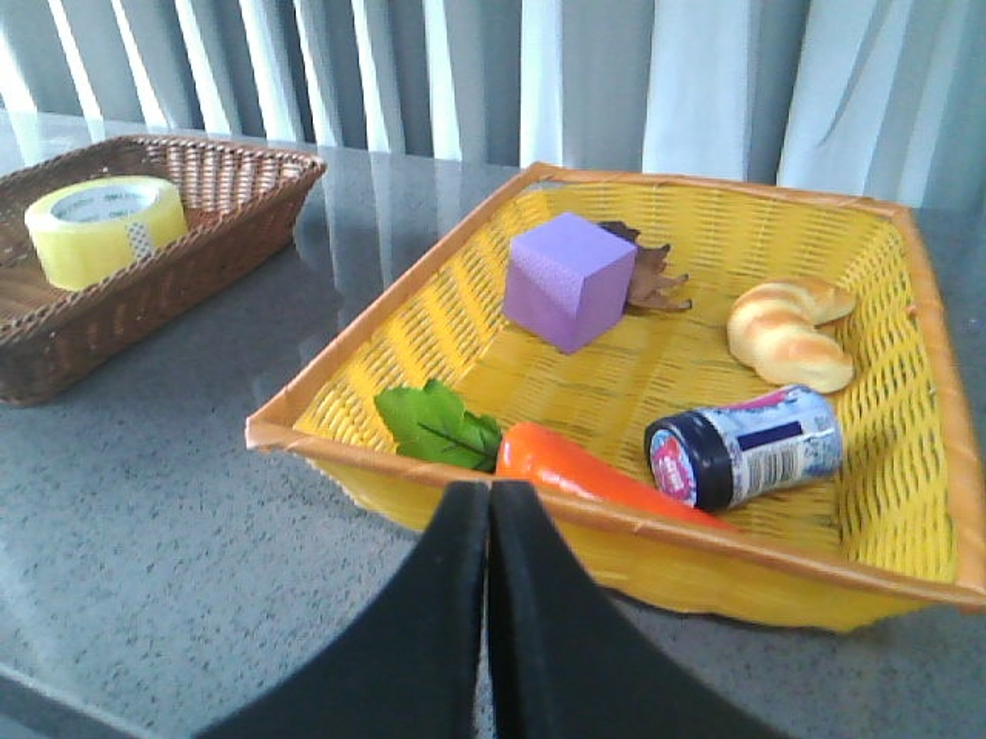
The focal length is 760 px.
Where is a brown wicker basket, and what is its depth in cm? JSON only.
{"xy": [221, 183], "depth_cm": 70.1}
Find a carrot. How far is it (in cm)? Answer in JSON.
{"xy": [535, 454], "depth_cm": 34.4}
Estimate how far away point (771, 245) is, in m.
0.568
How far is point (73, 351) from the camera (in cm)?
46.9
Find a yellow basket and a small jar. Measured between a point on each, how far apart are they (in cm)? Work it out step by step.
Yellow basket: at (868, 545), depth ≈ 32.8 cm
Small jar: at (714, 458), depth ≈ 34.5 cm
Gap across the image ≈ 7.0 cm
Depth gap = 34.5 - 32.8 = 1.7 cm
Distance = √(gap across the image² + depth gap²) = √(7.0² + 1.7²) = 7.2 cm
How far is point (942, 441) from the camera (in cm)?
32.4
